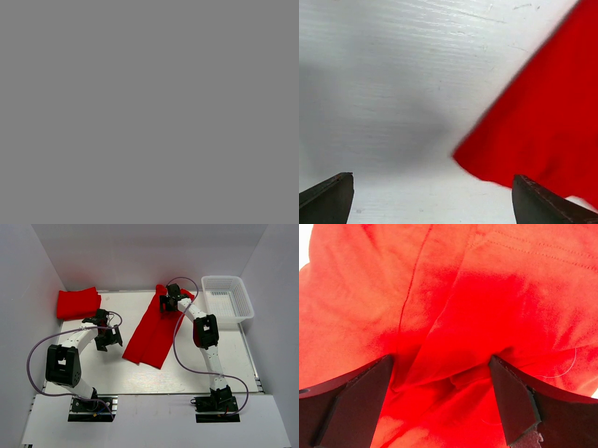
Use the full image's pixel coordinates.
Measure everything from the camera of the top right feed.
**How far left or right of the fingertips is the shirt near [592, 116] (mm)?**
125mm right.

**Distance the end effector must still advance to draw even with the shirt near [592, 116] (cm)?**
8cm.

